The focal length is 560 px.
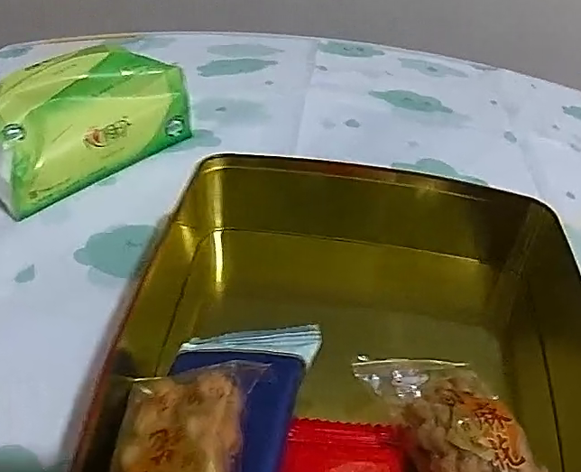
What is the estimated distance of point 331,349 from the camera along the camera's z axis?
24.4 centimetres

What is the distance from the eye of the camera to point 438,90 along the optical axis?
48.3 cm

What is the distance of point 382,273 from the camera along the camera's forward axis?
280 mm

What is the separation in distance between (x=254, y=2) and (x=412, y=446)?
114.4 centimetres

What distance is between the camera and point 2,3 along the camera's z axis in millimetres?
1175

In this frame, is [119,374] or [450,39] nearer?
[119,374]

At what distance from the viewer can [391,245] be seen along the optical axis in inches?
11.49

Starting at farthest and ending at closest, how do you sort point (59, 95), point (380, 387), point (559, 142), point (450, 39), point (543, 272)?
point (450, 39) → point (559, 142) → point (59, 95) → point (543, 272) → point (380, 387)

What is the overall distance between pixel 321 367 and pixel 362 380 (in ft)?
0.09

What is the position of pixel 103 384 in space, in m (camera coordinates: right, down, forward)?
(-0.059, 0.045, 0.163)

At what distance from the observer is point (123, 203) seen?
325mm

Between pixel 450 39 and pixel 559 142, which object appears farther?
pixel 450 39

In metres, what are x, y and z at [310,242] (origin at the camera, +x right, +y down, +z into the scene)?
(0.011, 0.003, 0.292)

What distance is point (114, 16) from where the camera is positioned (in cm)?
119.4

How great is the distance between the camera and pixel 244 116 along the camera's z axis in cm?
41.4

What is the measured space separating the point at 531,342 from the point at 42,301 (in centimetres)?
24.3

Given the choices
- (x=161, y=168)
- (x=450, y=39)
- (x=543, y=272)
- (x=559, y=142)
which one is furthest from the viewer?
(x=450, y=39)

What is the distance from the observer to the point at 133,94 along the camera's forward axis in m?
0.34

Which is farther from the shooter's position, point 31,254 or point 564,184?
point 564,184

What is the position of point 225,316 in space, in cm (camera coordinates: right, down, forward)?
(-3.0, 3.7, 25.4)

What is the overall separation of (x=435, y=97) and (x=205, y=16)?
863 mm

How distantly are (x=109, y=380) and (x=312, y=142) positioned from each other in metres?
0.26

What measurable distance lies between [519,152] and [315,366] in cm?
26.9
